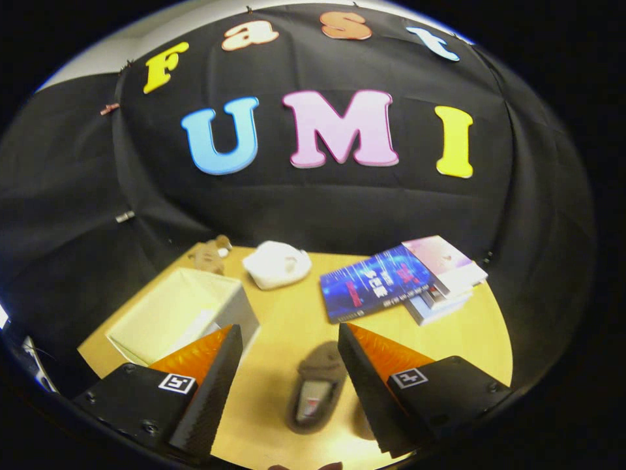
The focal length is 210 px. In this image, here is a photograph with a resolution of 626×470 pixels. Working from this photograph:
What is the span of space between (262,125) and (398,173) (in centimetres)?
49.7

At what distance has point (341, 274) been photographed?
559mm

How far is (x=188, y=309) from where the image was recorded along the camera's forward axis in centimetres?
45.2

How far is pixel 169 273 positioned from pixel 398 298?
0.804 metres

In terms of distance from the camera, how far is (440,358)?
0.319 m

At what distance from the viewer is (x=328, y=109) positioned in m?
0.580

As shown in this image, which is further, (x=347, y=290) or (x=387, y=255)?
(x=387, y=255)

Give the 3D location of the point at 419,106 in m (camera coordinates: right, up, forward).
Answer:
(0.379, 0.499, 0.531)

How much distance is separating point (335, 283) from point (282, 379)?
0.982 ft

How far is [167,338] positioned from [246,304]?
0.249 metres

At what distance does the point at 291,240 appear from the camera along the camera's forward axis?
852 millimetres

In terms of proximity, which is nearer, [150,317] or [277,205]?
[150,317]

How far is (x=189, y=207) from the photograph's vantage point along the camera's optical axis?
0.843m

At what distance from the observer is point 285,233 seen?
2.751ft

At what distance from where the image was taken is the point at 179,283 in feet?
1.450

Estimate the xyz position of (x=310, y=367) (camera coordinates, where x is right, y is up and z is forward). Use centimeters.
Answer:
(0.2, -28.9, 33.5)
